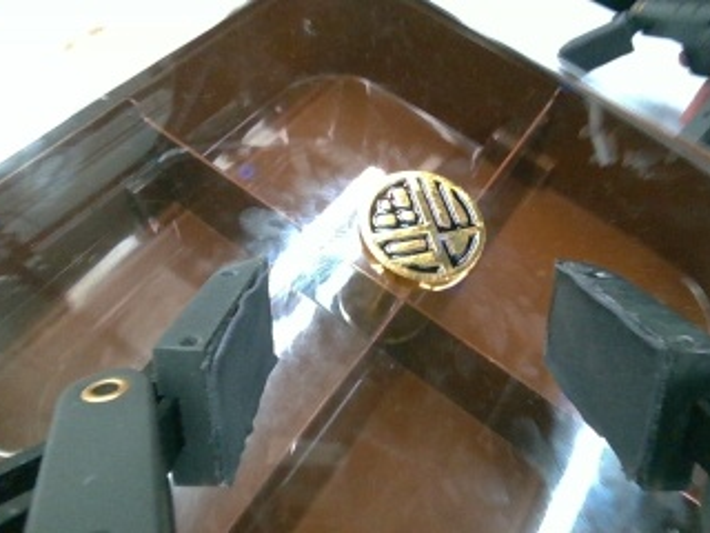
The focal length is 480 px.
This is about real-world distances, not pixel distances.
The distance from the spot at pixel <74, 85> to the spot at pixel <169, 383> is 26.8 cm.
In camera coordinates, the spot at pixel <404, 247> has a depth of 12.2 cm.
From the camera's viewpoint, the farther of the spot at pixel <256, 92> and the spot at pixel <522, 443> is the spot at pixel <256, 92>.
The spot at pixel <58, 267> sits 19.9 cm from the camera.
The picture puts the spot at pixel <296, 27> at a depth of 23.6 cm.
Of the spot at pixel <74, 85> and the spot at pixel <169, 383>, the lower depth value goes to the spot at pixel <169, 383>.
